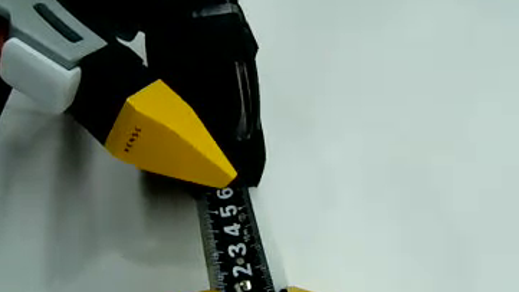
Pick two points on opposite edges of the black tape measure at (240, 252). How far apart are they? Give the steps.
Physical span ≈ 2.5 cm
Edge pixels: (207, 261), (262, 247)
Span in the image = √((262 - 207)² + (261 - 247)²) = 57 px
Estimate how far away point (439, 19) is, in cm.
27.6
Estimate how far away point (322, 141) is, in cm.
17.9
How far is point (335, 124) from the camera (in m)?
0.187
